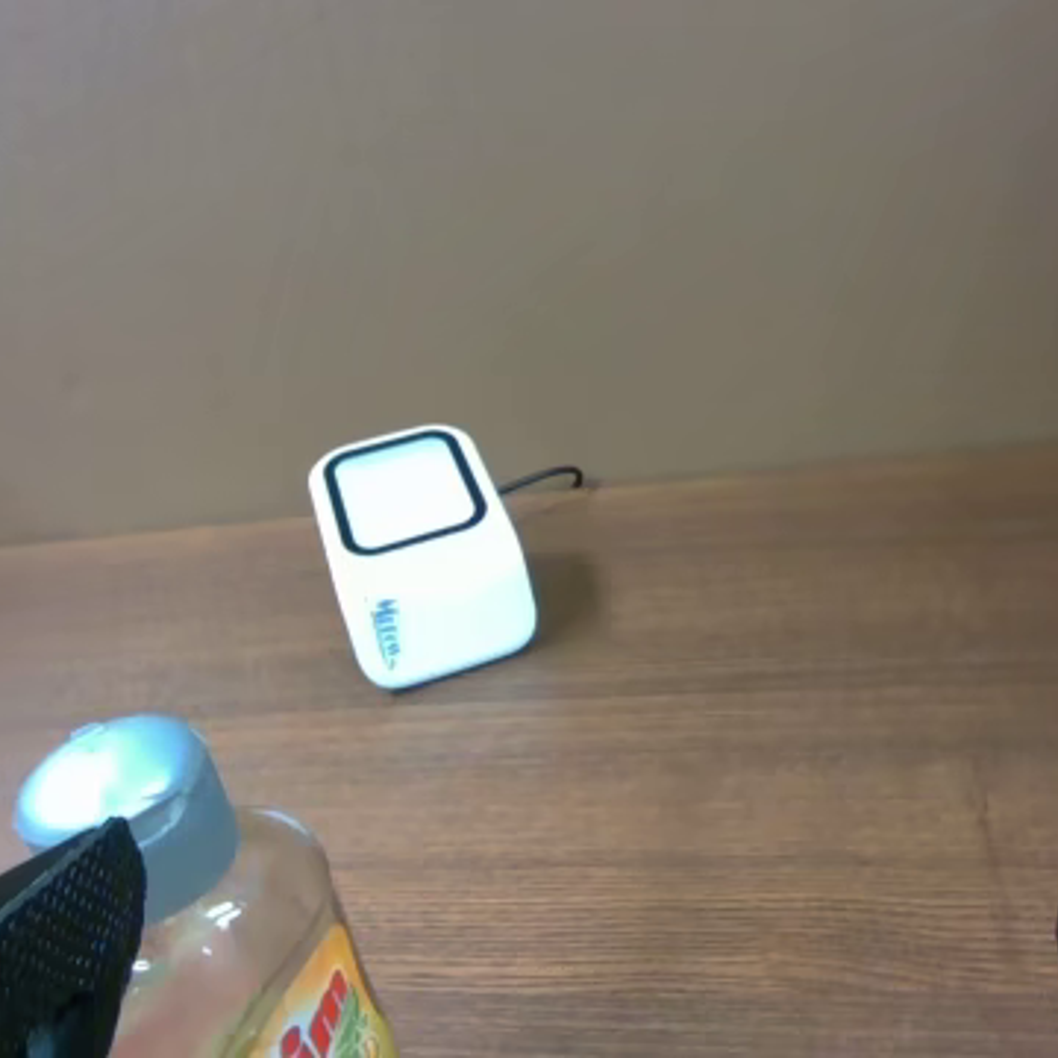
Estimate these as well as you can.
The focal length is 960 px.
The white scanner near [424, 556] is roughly 8.9 centimeters across.
